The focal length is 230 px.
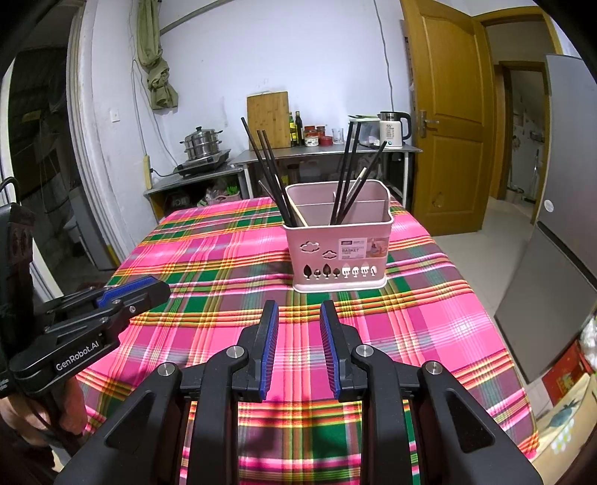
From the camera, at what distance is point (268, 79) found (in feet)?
4.431

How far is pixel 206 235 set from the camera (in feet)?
1.803

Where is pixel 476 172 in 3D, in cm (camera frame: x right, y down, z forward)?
(143.7, -62.5, 134.4)

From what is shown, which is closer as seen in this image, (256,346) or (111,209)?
(256,346)

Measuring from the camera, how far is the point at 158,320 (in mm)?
321

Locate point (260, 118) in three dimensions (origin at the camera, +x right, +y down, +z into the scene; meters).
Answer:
(-0.274, -0.976, 1.482)

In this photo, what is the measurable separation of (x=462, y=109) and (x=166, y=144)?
2.285 m

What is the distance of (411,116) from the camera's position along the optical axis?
121.5 centimetres

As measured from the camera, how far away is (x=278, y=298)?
0.340m

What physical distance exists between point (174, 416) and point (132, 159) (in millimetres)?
1630

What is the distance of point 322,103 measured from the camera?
1454 mm

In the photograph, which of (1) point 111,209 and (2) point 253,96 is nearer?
(1) point 111,209

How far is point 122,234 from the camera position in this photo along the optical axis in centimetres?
114.4

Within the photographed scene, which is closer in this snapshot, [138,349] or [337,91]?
[138,349]

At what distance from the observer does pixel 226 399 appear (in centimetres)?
5.7

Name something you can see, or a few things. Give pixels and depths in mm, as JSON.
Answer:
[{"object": "plaid tablecloth", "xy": [223, 268], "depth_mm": 428}, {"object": "steamer pot", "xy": [202, 147], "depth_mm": 1326}, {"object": "steel counter", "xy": [320, 150], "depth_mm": 1290}, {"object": "kettle", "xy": [393, 131], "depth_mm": 1149}, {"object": "pink utensil basket", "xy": [340, 253], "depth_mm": 310}, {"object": "cutting board", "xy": [268, 119], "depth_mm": 1478}]

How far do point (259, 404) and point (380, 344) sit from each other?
0.160 m

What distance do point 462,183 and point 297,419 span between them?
189.9 cm
